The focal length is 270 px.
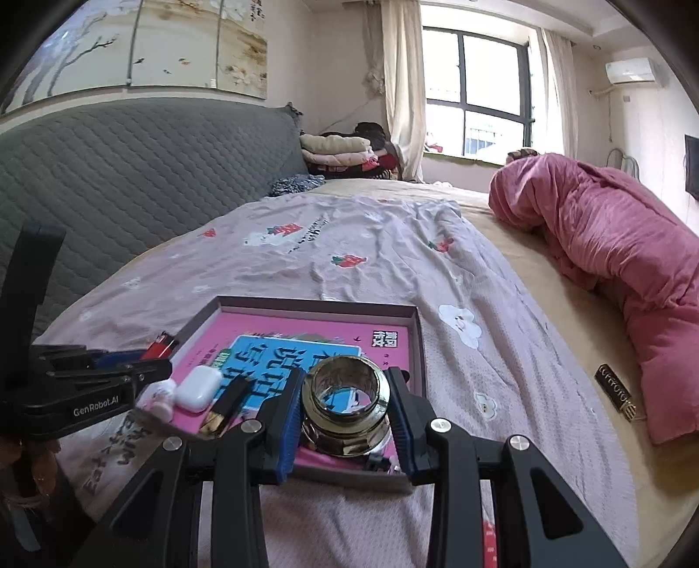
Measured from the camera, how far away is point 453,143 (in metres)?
2.800

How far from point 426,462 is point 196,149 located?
118.0 cm

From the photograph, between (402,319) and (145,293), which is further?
(145,293)

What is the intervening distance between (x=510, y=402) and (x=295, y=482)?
23.3 cm

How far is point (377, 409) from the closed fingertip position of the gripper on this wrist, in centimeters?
3.3

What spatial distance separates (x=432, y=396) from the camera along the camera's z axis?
247 millimetres

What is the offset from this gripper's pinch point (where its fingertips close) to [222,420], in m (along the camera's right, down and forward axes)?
(-0.115, 0.068, 0.081)

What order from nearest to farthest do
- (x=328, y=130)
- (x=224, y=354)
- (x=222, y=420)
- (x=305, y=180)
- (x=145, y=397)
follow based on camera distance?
(x=222, y=420) < (x=145, y=397) < (x=224, y=354) < (x=305, y=180) < (x=328, y=130)

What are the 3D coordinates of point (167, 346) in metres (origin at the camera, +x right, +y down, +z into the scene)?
(-0.153, 0.035, 0.189)

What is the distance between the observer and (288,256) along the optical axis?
0.568 m

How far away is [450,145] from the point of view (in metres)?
2.820

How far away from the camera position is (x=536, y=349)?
0.306 m

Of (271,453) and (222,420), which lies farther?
(222,420)

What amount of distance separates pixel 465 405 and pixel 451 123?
11.894 feet

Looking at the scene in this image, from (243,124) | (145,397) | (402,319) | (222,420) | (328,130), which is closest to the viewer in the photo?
(222,420)

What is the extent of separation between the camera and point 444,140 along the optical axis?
2.805 metres

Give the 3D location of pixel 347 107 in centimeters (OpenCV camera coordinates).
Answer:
(0.9, -206.9, 224.9)

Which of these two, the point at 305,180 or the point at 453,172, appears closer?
the point at 305,180

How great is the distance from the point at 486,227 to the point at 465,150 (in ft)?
9.401

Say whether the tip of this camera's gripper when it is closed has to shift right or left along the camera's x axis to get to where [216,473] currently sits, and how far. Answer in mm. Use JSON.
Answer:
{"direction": "left", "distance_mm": 34}

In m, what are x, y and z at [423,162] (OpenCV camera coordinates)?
(0.823, -1.542, 2.511)

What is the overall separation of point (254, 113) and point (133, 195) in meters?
0.928

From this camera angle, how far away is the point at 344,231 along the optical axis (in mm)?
688

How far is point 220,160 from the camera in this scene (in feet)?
3.136

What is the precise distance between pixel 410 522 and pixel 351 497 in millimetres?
52

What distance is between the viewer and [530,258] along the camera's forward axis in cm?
59.2

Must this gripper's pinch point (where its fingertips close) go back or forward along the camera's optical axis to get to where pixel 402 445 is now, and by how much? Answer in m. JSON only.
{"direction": "back", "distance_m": 0.054}
